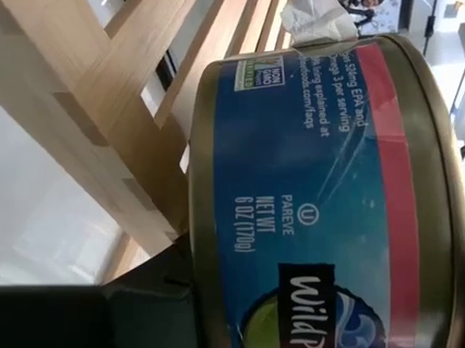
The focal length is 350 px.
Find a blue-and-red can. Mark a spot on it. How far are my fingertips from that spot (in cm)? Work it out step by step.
Where the fingertips would meet: pixel (310, 216), depth ≈ 11.0 cm
Blue-and-red can: pixel (330, 190), depth ≈ 6.3 cm
Forward = object depth − fingertip depth = 6.3 − 11.0 = -4.7 cm
Right of the fingertips ≈ -0.1 cm
Down from the fingertips ≈ -1.3 cm
Total distance = √(forward² + right² + down²) = √((-4.7)² + (-0.1)² + (-1.3)²) = 4.9 cm
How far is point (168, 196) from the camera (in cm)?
9.9
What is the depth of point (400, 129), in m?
0.066
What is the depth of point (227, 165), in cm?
6.5
